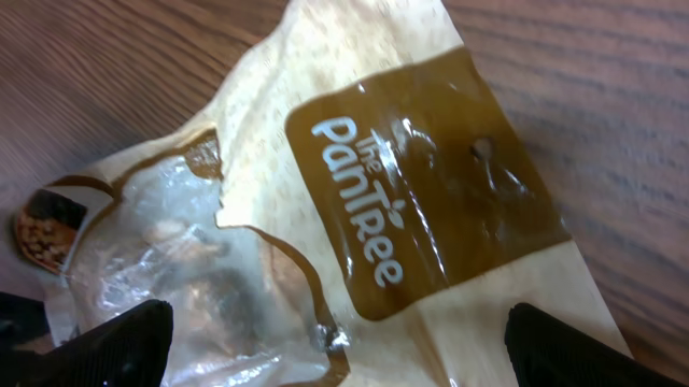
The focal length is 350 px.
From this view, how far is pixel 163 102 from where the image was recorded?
179 mm

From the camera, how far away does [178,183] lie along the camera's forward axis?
152 mm

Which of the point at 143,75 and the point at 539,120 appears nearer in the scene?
the point at 539,120

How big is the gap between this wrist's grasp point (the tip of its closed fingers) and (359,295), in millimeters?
10

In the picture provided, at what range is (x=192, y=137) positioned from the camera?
6.04 inches

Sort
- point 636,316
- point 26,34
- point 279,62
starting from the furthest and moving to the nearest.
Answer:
point 26,34, point 279,62, point 636,316

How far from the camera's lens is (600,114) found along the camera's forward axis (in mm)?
99

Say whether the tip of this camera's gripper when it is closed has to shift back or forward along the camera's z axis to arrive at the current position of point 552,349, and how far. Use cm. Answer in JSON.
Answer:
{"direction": "back", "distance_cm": 2.0}

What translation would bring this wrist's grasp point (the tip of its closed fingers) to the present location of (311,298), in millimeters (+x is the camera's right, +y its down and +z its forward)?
(-9, -1, 15)

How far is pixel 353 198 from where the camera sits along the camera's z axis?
105mm

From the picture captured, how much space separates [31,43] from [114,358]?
26.8 centimetres

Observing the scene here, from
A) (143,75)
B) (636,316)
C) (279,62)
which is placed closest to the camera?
(636,316)

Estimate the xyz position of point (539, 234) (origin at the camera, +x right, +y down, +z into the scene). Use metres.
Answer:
(0.059, 0.013, 0.104)

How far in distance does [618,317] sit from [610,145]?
0.049 m

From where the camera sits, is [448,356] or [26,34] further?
[26,34]

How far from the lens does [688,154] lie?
0.299 feet

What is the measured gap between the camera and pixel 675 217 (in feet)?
0.303

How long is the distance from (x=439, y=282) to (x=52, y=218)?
0.182 m

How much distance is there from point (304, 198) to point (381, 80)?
45 millimetres

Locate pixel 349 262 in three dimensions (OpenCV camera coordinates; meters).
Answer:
(0.002, 0.021, 0.103)

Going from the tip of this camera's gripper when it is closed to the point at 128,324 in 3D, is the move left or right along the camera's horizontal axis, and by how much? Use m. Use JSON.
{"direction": "left", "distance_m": 0.047}

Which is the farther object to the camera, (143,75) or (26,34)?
(26,34)

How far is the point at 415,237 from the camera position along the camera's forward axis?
103 millimetres

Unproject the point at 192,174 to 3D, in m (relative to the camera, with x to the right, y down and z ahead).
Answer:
(-0.064, -0.007, 0.150)

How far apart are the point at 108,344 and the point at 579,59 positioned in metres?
0.140

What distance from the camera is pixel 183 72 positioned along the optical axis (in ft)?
0.566

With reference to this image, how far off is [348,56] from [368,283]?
2.84 inches
